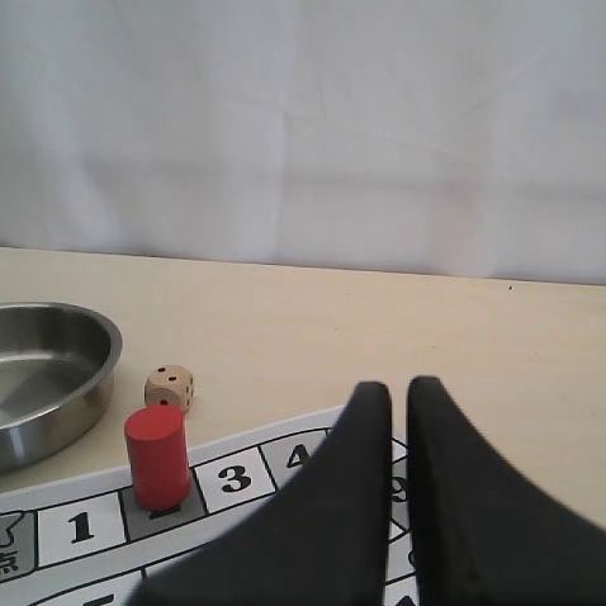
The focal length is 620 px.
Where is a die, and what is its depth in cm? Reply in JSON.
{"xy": [171, 387], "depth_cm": 46.2}
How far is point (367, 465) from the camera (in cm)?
8.3
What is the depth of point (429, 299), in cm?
67.7
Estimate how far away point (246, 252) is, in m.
0.741
